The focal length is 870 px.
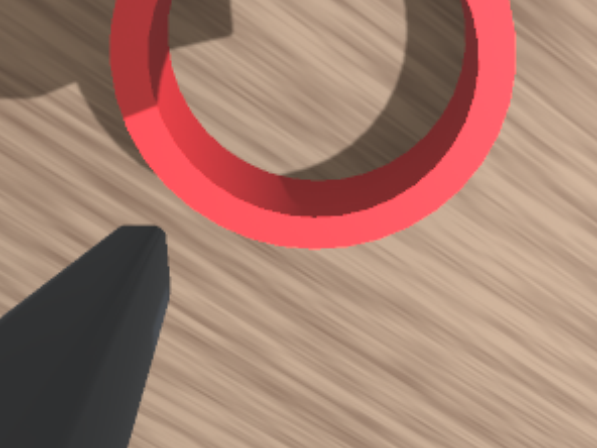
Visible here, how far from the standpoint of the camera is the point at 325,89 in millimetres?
226

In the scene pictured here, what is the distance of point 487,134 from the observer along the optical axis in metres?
0.204

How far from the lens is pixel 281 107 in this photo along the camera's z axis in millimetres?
229

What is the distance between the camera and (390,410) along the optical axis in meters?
0.267

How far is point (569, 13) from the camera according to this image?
0.214 metres

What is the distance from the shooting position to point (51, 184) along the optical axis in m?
0.241

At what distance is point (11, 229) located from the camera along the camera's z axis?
0.812 feet
